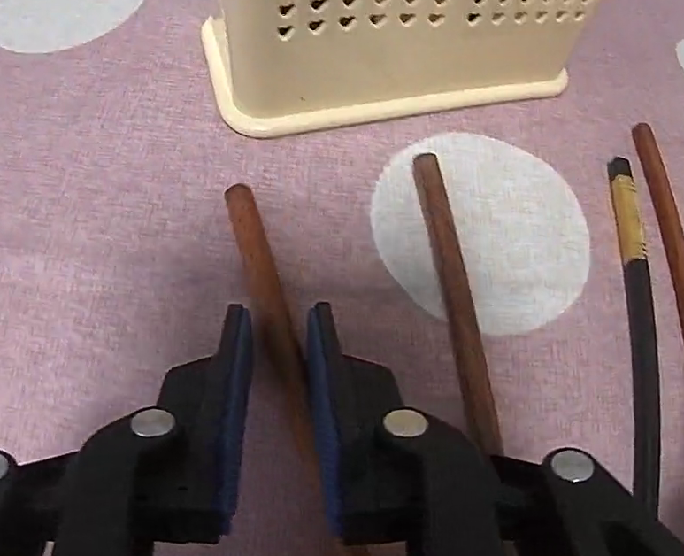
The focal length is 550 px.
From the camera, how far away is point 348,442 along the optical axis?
0.08 meters

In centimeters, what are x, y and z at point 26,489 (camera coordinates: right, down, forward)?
(-4.3, 3.2, 6.4)

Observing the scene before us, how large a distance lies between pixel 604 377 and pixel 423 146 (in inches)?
3.51

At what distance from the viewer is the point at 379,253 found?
0.15 meters

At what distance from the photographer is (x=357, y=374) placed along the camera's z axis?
0.10 meters

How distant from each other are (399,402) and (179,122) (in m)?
0.11

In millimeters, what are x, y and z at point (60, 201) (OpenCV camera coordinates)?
(-80, -20, 139)

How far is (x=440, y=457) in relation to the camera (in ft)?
0.25

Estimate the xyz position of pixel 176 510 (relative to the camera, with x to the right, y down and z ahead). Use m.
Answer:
(-0.021, 0.032, 0.067)

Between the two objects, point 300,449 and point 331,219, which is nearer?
point 300,449

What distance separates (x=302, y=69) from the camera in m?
0.14

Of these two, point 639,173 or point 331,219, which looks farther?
point 639,173

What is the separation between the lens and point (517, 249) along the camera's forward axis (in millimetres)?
153

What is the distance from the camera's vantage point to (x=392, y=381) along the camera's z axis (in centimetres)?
9.8

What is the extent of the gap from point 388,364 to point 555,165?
0.299 ft

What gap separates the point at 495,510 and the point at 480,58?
137mm

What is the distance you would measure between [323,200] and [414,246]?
2.9 cm

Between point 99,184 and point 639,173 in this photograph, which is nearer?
point 99,184

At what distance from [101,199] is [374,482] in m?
0.11

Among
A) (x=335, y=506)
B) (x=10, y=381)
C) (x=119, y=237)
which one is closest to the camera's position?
(x=335, y=506)

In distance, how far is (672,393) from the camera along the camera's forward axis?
139mm

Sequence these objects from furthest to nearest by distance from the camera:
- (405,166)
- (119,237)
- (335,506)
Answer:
(405,166) → (119,237) → (335,506)

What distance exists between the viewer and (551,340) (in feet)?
0.47
